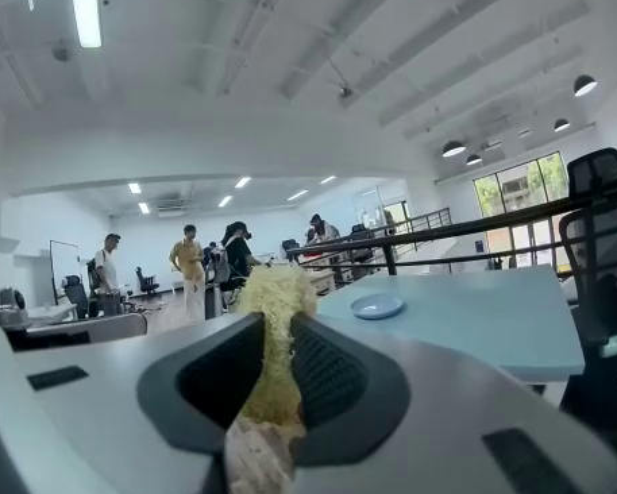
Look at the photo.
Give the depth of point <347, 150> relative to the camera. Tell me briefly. Roughly 381 cm.
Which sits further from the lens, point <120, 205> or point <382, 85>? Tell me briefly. Point <120, 205> is the more distant one.
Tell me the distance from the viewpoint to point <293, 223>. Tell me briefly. It's about 596 cm away.
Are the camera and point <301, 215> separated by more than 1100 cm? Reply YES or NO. NO
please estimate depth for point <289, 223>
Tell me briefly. Approximately 592 cm.
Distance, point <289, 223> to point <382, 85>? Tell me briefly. About 422 cm, straight-line.
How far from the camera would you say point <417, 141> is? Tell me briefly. Maybe 544 cm.
